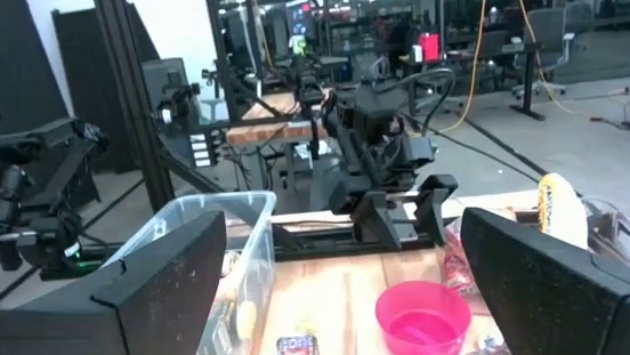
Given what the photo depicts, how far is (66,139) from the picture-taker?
0.750 m

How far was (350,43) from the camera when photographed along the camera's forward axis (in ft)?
13.783

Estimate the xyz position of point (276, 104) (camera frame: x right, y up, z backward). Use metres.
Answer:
(-0.211, 0.403, -2.050)

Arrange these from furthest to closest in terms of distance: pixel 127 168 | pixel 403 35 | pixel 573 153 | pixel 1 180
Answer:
pixel 403 35, pixel 127 168, pixel 573 153, pixel 1 180

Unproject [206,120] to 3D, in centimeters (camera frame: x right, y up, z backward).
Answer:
(-62.5, 32.8, -213.6)

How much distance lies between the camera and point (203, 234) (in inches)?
3.49

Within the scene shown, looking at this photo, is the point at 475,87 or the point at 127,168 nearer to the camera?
the point at 127,168

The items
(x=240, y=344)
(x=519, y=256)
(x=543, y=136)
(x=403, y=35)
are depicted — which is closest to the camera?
(x=519, y=256)

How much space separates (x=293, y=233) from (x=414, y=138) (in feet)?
1.161

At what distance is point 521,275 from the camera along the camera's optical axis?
82 millimetres

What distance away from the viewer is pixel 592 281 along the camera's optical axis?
6.4 centimetres

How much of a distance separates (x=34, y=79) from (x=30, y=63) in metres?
0.127

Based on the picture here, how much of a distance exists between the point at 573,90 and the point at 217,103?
14.024ft

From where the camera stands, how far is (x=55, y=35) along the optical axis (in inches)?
133.68

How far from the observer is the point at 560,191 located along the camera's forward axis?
0.506m

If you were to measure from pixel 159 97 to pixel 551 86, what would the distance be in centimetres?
461.5

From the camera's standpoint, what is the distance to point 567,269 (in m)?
0.069

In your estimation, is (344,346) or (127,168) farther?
(127,168)

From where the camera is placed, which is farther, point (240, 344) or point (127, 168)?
point (127, 168)

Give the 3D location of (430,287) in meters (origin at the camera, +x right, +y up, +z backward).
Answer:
(0.162, -0.153, -0.524)

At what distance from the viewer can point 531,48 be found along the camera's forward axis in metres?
3.801

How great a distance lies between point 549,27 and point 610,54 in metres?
1.199

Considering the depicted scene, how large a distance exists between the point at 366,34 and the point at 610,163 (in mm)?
2642
